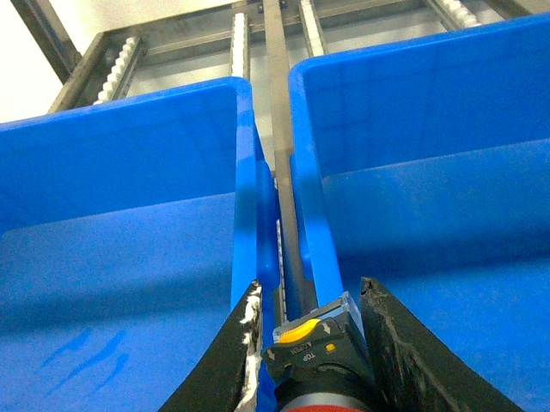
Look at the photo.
Please give distance of the surface at (x=140, y=369) from the push-button switch @ (x=313, y=352). Report lengths in m.
~0.328 metres
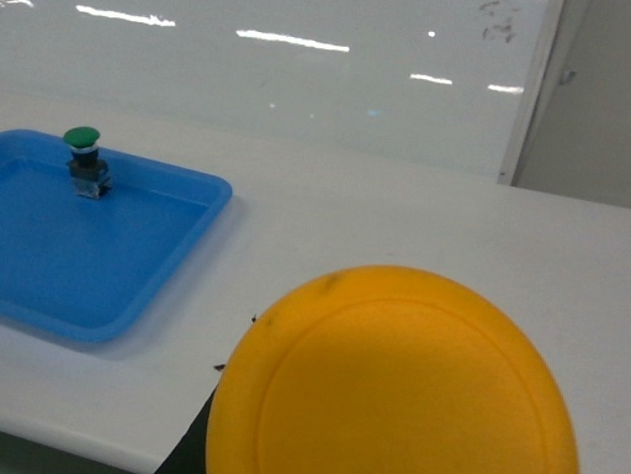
Please give distance of the big yellow cap @ (x=390, y=403) from the surface at (x=608, y=338). Report lengths in m.
~0.507 metres
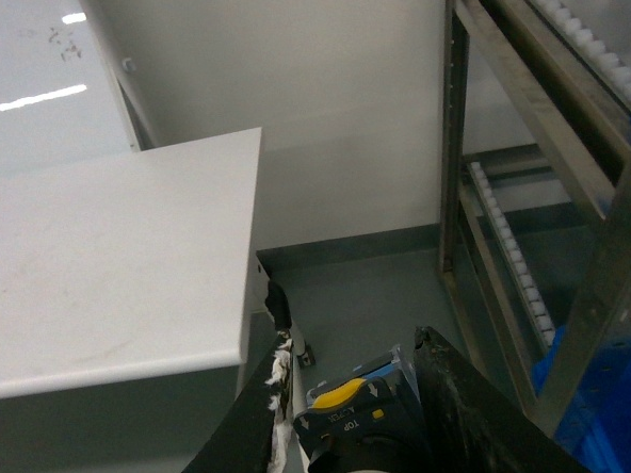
Please give distance of the surface at (x=609, y=391) from the surface at (x=258, y=148). Report lengths in m.
~0.628 metres
